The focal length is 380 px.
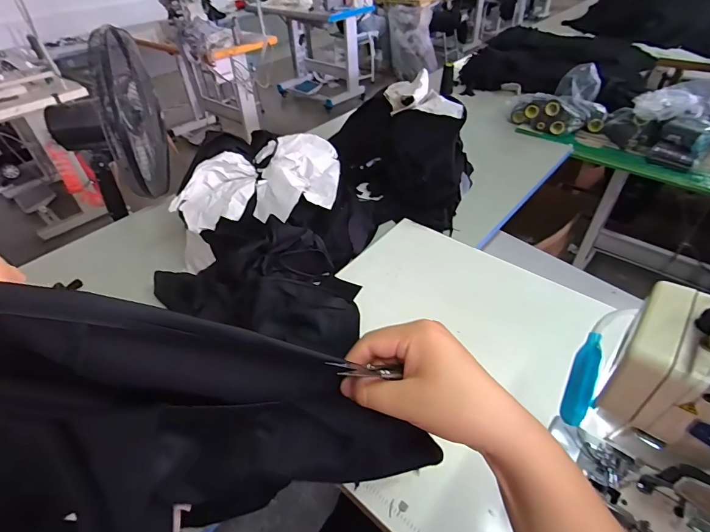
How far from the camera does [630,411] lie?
0.285 m

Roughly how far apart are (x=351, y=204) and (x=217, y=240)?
31.5cm

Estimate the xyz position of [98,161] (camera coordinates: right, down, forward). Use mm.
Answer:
(-691, -283, 1026)

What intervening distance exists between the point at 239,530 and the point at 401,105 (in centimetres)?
137.7

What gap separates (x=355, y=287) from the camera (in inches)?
31.33

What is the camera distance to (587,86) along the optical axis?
1.279 meters

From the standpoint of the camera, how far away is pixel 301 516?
3.760 feet

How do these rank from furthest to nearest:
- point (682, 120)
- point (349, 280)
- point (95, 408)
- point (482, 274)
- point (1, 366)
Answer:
point (682, 120) → point (349, 280) → point (482, 274) → point (95, 408) → point (1, 366)

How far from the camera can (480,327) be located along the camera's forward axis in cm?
67.7

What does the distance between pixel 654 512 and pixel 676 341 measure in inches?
9.38

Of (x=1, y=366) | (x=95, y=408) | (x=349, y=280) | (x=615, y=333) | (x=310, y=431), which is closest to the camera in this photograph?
(x=1, y=366)

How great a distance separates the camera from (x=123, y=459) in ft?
0.760

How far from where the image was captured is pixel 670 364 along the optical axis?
245mm

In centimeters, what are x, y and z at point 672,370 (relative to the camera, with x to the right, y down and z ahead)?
(20.4, 6.7, 24.4)

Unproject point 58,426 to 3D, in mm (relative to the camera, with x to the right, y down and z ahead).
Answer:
(-175, 95, 225)

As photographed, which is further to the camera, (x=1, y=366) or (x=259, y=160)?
(x=259, y=160)

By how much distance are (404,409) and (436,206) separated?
0.721 metres

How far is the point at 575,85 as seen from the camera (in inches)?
51.36

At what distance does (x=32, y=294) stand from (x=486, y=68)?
1980mm

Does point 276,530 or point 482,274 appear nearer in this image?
point 482,274

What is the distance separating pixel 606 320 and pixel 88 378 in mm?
417

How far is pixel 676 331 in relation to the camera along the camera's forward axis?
0.262m

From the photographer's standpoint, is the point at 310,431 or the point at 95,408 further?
the point at 310,431
